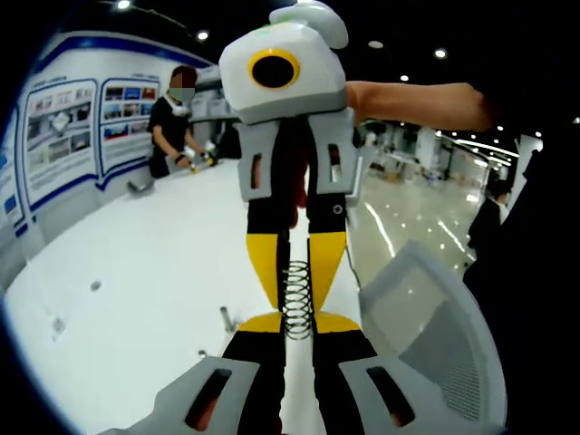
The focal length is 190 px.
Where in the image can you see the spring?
[298,300]

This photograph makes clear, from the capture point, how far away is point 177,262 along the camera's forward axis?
40.3 centimetres

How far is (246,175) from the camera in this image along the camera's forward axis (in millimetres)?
120

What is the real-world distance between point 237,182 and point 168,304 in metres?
0.817

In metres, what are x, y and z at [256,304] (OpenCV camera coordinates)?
(-0.067, 0.153, 0.332)

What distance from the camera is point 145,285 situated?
0.314 metres

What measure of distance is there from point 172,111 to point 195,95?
1.688 m

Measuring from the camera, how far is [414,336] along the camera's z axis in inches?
8.87

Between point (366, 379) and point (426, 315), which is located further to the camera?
point (426, 315)

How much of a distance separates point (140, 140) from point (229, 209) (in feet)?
7.069

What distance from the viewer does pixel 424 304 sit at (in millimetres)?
237

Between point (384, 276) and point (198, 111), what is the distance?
9.398ft

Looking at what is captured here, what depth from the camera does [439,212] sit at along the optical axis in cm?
305.8

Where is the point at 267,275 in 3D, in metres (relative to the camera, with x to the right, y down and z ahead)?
(-0.014, 0.030, 0.106)

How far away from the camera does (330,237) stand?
0.333ft

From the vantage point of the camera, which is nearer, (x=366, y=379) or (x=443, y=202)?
(x=366, y=379)

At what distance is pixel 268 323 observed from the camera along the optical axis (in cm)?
8.8

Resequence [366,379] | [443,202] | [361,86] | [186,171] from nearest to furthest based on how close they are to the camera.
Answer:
1. [366,379]
2. [361,86]
3. [186,171]
4. [443,202]
